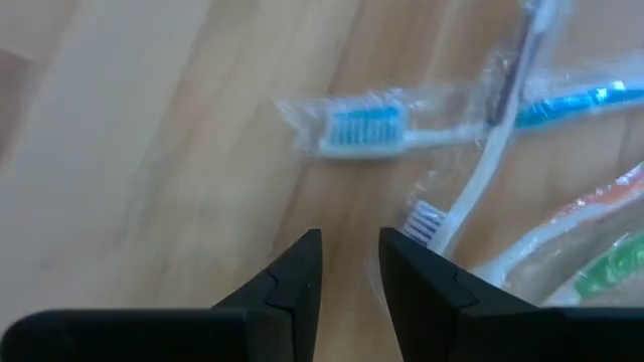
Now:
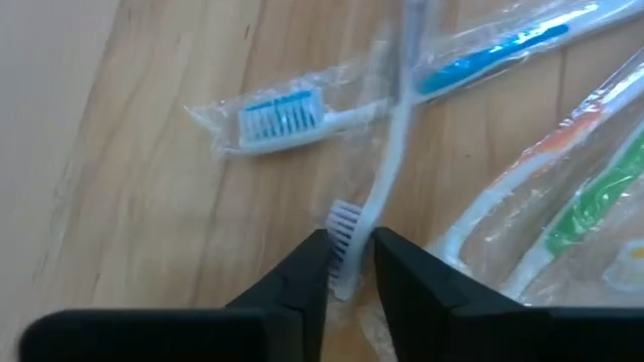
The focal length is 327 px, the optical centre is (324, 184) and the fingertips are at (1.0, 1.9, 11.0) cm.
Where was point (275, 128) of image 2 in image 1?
[358, 136]
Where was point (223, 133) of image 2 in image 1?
[306, 133]
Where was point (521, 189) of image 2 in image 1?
[569, 233]
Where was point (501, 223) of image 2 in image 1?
[543, 260]
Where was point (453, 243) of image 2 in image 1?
[500, 269]
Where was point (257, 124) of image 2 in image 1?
[342, 129]
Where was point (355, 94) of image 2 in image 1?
[442, 116]
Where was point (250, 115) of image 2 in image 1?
[337, 120]
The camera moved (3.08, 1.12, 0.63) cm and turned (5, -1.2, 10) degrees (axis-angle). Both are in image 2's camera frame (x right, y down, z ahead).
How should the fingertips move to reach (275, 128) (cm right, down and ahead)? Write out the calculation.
In image 1: (358, 136)
Lens distortion: small
Corrected for the turn = (358, 136) rotated by (-5, 1.2, -10) degrees = (358, 159)
Shift in x = 358 - 275 = 83 px
Pixels from centre = 358 - 324 = 34 px
Depth = (focal length * move right - pixels from centre * move ahead) / shift = (327 * 3.08 - 34 * 0.63) / 83 = (1007.16 - 21.42) / 83 = 985.74 / 83 = 11.9 cm
Right of the camera = (x - centre x) * depth / focal length = (275 - 324) * 11.9 / 327 = -1.8 cm
Down from the camera = (y - centre y) * depth / focal length = (128 - 184) * 11.9 / 327 = -2.0 cm
Offset = (right, down, depth) - fingertips = (-1.8, -2.0, 11.9) - (1.0, 1.9, 11.0) = (-2.8, -3.9, 0.9) cm
Is that point where the fingertips would close? no
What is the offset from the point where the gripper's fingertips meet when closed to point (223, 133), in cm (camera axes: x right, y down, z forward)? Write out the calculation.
In image 1: (306, 133)
Lens distortion: small
Corrected for the turn = (306, 133) rotated by (-5, 1.2, -10) degrees = (307, 165)
Shift in x = 307 - 223 = 84 px
Pixels from centre = 307 - 324 = -17 px
Depth = (focal length * move right - pixels from centre * move ahead) / shift = (327 * 3.08 - (-17) * 0.63) / 84 = (1007.16 - (-10.71)) / 84 = 1017.87 / 84 = 12.1 cm
Right of the camera = (x - centre x) * depth / focal length = (223 - 324) * 12.1 / 327 = -3.7 cm
Down from the camera = (y - centre y) * depth / focal length = (133 - 184) * 12.1 / 327 = -1.9 cm
Offset = (right, down, depth) - fingertips = (-3.7, -1.9, 12.1) - (1.0, 1.9, 11.0) = (-4.7, -3.8, 1.1) cm
Is that point where the fingertips would close? no
